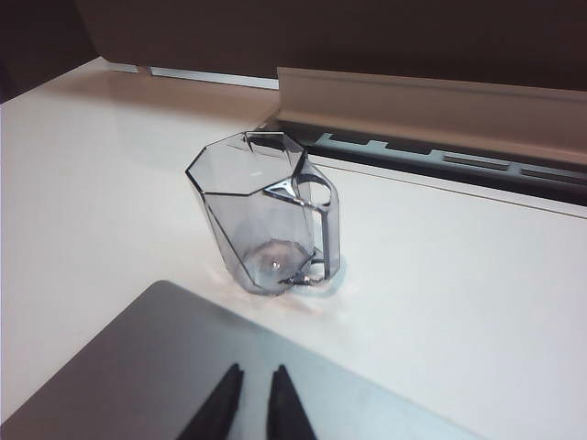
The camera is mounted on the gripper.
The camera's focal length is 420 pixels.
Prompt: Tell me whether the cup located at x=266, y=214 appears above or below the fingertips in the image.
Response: Above

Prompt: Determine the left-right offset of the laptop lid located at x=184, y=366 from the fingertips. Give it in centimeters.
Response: Left: 6.3 centimeters

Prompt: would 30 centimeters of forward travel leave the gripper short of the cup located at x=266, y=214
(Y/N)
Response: N

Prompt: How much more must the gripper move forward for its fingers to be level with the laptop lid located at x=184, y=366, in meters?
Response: 0.108 meters

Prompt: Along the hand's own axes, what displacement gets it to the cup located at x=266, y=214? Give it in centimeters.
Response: Left: 1.4 centimeters, down: 5.1 centimeters and forward: 15.9 centimeters

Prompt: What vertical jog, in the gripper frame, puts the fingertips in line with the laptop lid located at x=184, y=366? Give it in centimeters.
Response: Down: 12.9 centimeters

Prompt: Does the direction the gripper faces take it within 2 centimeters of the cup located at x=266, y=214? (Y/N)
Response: N

